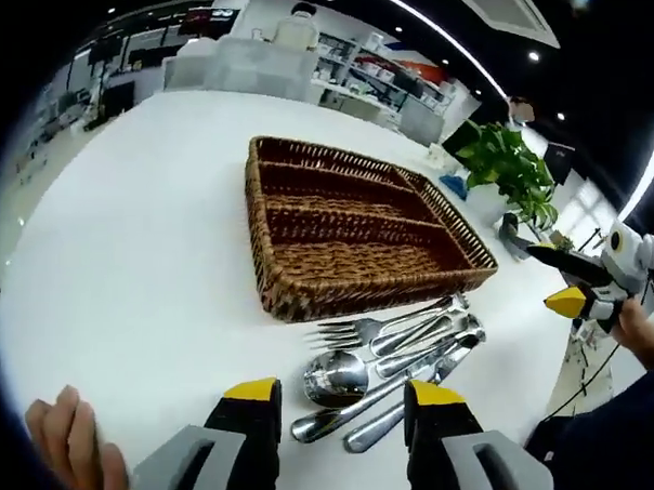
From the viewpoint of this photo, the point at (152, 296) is 137 mm away.
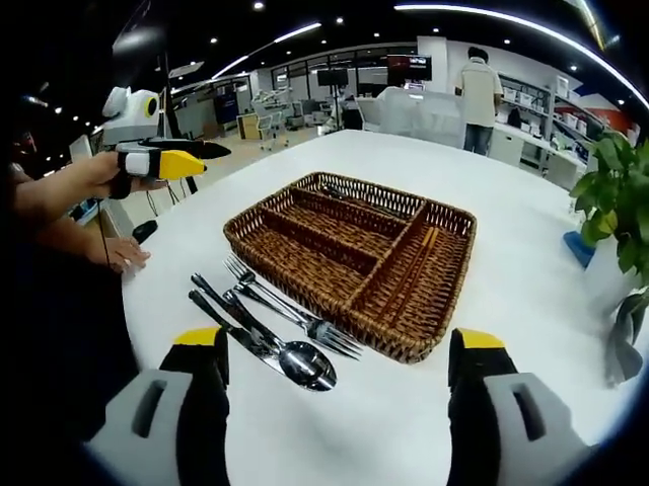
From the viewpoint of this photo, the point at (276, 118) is 3629 mm away.
